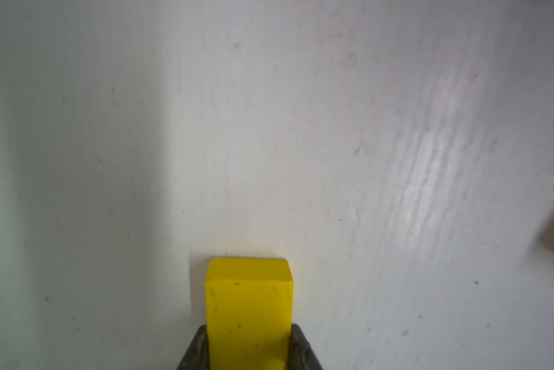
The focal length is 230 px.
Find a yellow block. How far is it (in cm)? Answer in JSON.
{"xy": [248, 285], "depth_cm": 7.8}
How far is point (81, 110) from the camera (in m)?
0.084
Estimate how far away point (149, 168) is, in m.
0.087
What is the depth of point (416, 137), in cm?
7.4
